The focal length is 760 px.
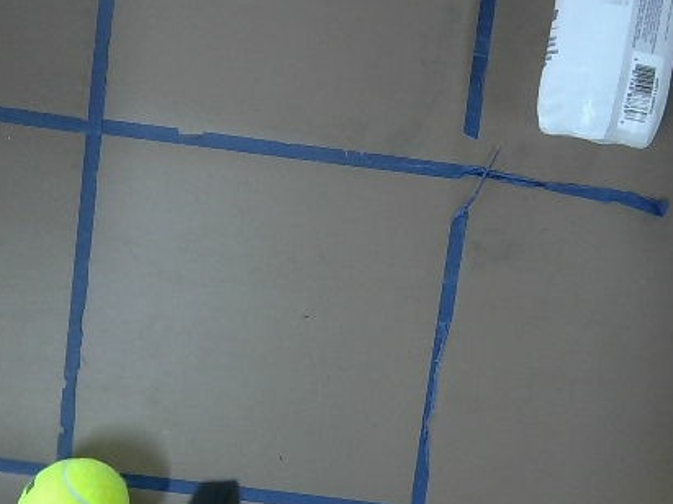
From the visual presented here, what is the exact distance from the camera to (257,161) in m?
0.503

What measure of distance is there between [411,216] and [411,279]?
0.042m

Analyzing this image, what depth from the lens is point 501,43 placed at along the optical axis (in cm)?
47.9

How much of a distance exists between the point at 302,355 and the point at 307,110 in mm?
164

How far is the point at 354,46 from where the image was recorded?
48.7 cm

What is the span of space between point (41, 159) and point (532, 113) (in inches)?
12.69

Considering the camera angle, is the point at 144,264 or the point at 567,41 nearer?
the point at 567,41

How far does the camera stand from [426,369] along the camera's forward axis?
0.515 metres

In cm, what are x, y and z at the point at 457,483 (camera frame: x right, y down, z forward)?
(8.4, 15.9, 52.5)

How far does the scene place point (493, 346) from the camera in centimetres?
50.9

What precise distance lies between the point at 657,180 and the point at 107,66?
1.203 feet

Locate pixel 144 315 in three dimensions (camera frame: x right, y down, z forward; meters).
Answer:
(-0.127, 0.042, 0.525)

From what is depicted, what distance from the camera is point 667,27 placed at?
406 millimetres

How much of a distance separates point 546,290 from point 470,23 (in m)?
0.183

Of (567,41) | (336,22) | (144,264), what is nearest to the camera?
(567,41)

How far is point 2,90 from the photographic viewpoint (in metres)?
0.511

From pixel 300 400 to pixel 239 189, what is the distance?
0.148 meters

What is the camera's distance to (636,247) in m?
0.491

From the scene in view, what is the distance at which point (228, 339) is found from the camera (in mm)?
523

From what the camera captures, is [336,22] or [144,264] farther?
[144,264]

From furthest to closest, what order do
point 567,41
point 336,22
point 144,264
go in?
1. point 144,264
2. point 336,22
3. point 567,41

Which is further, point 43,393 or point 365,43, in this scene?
point 43,393

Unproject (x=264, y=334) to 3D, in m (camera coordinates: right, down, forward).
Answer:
(-0.048, 0.055, 0.520)
